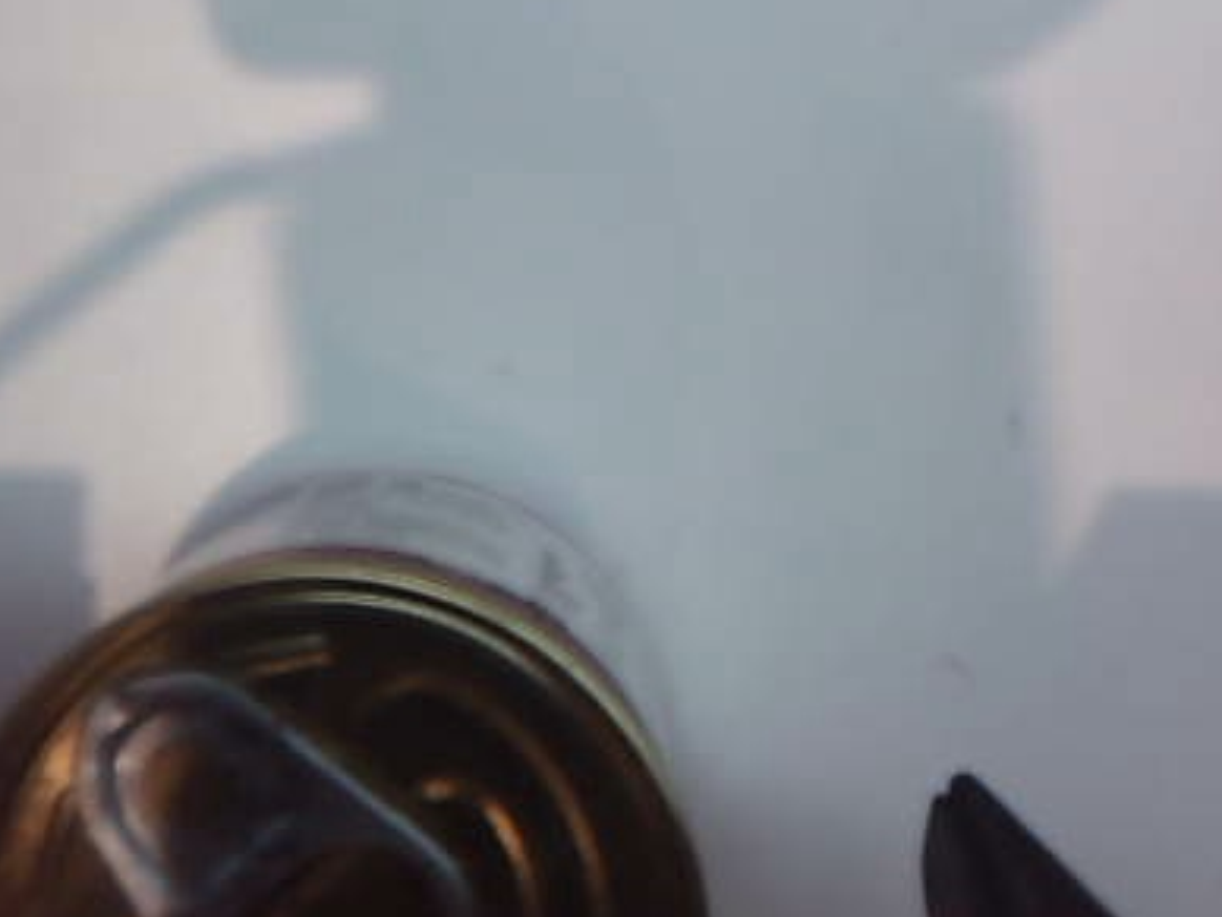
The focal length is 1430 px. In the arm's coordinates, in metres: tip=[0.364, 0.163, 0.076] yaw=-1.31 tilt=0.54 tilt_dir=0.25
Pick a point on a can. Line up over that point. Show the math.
Can: at (344, 786)
Spot straight below the gripper: (414, 796)
Offset right in the image ~ -0.005 m
Offset up in the image ~ 0.000 m
Image right, in the arm's axes = (cos(yaw), sin(yaw)) = (cos(-1.31), sin(-1.31)) = (0.258, -0.966)
Image up, in the arm's axes = (-sin(yaw), cos(yaw)) = (0.966, 0.258)
Move = offset right * image right + offset up * image up = -0.005 * (0.258, -0.966) + 0.000 * (0.966, 0.258) = (-0.001, 0.005) m
Target = tip + move = (0.364, 0.163) + (-0.001, 0.005) = (0.363, 0.168) m
Length of the move = sqrt((-0.001)**2 + 0.005**2) = 0.005 m
Lined up before the move (within 0.02 m)? 0.005 < 0.02, so yes
